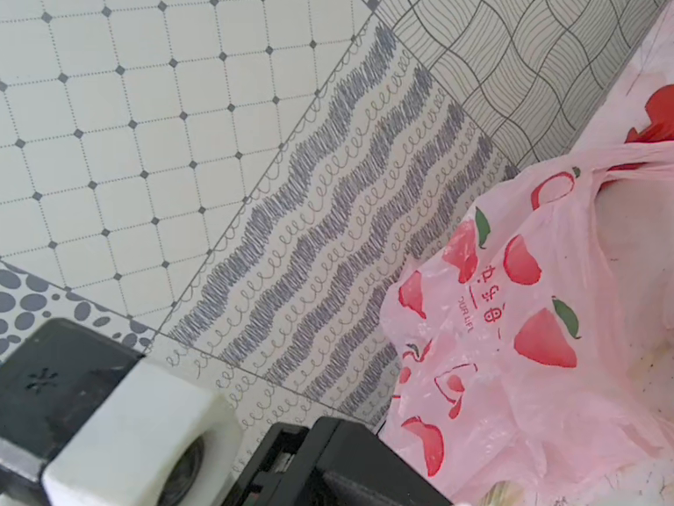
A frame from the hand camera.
**What's the range from the camera to the surface at column 525, row 395, in m?**
Approx. 0.416 m

**How far does the camera sit from the surface at column 500, row 217, in m?**
Approx. 0.507 m

**How far from the camera would you say the surface at column 564, row 224 is, in m?**
Approx. 0.470 m

**What's the camera's distance to the surface at column 496, row 247, in m?**
Approx. 0.503 m

**how far away is the surface at column 591, row 210 from the camera in this shot
(Unit: m)**
Approx. 0.478 m

